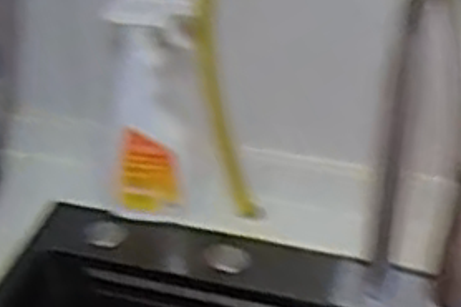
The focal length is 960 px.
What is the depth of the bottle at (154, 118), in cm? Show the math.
Edge pixels: (147, 0), (150, 215)
Real size ≈ 22.8 cm
Apparent size = sqrt((150 - 147)^2 + (215 - 0)^2) = 215 px
Distance from the camera = focal length * real size / apparent size = 960 * 22.8 / 215 = 101.8 cm
